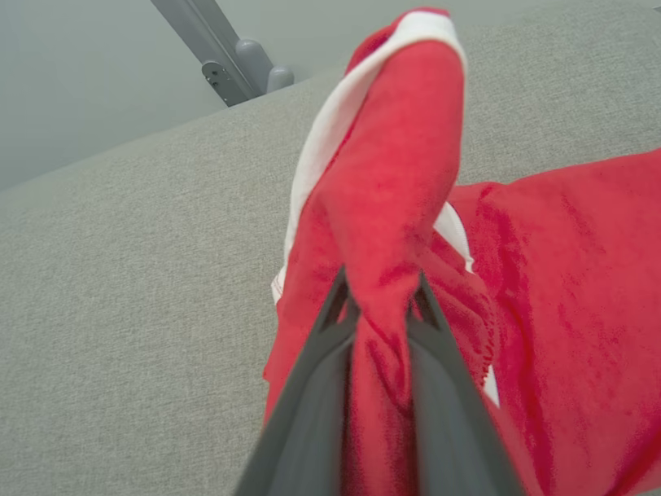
camera to the spot at (76, 140) longer than camera to the spot at (623, 196)? Yes or no?

Yes

Give me the depth of the garment @ (658, 289).

About 17.3 cm

Depth reading at the spot at (229, 237)?

About 29.6 cm

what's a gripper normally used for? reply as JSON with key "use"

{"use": "grasping and holding objects"}

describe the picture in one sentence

A gripper pinches a piece of red cloth with white trim above a grey textured surface, with more red cloth lying to the right.

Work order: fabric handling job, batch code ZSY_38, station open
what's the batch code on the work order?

The batch code is ZSY_38.

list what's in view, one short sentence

Red fabric with white trim, dark gripper fingers, a grey textured surface, and a grey metal bar with a small bracket.

